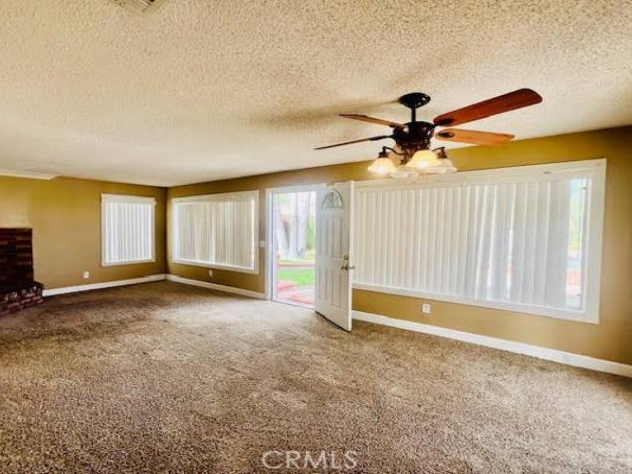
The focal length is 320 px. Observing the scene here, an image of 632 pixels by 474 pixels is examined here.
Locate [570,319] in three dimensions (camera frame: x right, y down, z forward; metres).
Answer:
(2.50, 0.81, 3.38)

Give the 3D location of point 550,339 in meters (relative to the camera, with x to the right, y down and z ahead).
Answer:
(2.39, 1.06, 3.48)

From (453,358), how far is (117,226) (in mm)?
6663

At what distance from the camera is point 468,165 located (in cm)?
387

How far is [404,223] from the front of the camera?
4328 millimetres

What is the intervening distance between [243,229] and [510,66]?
4961 millimetres

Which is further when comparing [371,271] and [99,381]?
[371,271]

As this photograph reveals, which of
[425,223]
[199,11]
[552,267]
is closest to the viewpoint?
[199,11]

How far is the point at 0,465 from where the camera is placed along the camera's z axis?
64.7 inches

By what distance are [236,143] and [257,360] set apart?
2.36 metres

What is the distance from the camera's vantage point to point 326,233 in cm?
467

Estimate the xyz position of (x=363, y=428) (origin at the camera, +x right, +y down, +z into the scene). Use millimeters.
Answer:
(310, 1290, 2187)

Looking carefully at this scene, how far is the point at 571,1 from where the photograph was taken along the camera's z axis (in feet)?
4.52

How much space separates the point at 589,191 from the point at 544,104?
50.8 inches

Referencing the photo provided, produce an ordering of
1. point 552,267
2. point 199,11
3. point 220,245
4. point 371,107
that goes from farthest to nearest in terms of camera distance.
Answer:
1. point 220,245
2. point 552,267
3. point 371,107
4. point 199,11

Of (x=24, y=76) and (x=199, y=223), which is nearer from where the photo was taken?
(x=24, y=76)

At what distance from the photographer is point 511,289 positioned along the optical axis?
3662 mm

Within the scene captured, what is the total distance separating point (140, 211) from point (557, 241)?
7388 mm

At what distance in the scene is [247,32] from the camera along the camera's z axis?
151 centimetres

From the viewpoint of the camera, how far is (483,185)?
3.79 m

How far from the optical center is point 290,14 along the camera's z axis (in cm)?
139

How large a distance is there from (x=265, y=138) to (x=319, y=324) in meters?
2.54

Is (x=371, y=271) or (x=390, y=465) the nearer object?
(x=390, y=465)
